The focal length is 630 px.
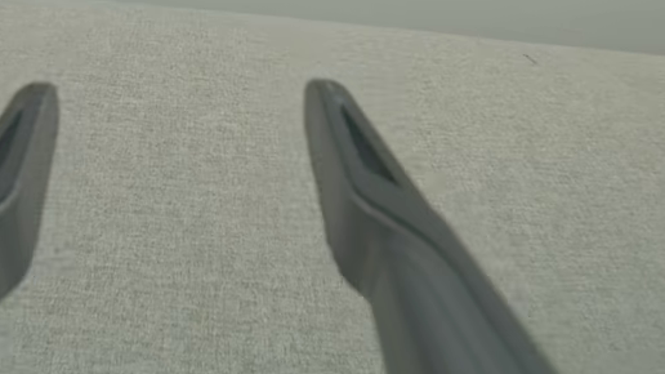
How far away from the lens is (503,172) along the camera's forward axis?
34.5cm

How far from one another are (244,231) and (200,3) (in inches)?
18.02

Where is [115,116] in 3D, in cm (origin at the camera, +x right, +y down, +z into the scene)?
(-10.6, -3.3, 30.3)

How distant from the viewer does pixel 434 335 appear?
7.5 cm

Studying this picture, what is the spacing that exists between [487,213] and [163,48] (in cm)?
19.5

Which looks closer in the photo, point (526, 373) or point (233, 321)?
point (526, 373)

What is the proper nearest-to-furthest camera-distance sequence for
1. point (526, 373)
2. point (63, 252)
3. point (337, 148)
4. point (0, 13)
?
point (526, 373) → point (337, 148) → point (63, 252) → point (0, 13)

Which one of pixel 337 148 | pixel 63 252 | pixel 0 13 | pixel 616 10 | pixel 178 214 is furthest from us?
pixel 616 10

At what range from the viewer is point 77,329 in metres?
0.222

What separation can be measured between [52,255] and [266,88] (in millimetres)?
159

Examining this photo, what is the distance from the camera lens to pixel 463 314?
0.250 ft

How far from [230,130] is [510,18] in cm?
49.1

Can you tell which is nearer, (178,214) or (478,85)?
(178,214)

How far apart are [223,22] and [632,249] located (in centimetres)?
25.5

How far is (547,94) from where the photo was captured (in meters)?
0.422

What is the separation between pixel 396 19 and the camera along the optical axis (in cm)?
70.4

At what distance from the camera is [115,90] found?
319mm

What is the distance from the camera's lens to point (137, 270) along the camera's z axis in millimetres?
246

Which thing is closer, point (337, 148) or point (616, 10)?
point (337, 148)

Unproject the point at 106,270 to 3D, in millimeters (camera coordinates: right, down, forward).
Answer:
(-86, 34, 242)

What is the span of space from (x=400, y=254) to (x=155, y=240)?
0.631ft

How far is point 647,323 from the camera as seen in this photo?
298 mm

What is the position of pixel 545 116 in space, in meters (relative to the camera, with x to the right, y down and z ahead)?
(0.118, -0.042, 0.399)
